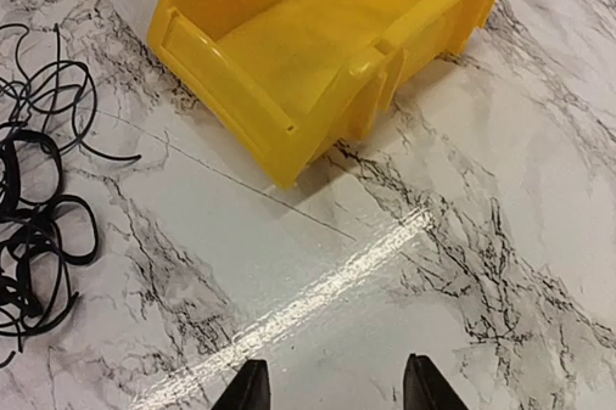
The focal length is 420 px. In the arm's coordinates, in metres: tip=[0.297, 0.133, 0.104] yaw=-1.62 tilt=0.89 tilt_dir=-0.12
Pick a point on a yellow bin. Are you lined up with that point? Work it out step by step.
Yellow bin: at (308, 1)
Going straight down, the gripper lands at: (320, 363)
Offset right in the picture ~ -0.009 m
Offset up in the picture ~ 0.216 m
Picture right, in the arm's axes = (cos(yaw), sin(yaw)) = (cos(-1.62), sin(-1.62)) = (-0.049, -0.999)
Picture up, in the arm's axes = (-sin(yaw), cos(yaw)) = (0.999, -0.049)
Move = offset right * picture right + offset up * picture up = -0.009 * (-0.049, -0.999) + 0.216 * (0.999, -0.049) = (0.216, -0.002) m
Target = tip + move = (0.297, 0.133) + (0.216, -0.002) = (0.513, 0.131) m
Distance to move = sqrt(0.216**2 + (-0.002)**2) = 0.216 m
Lined up (within 0.02 m)? 0.216 >= 0.02, so no
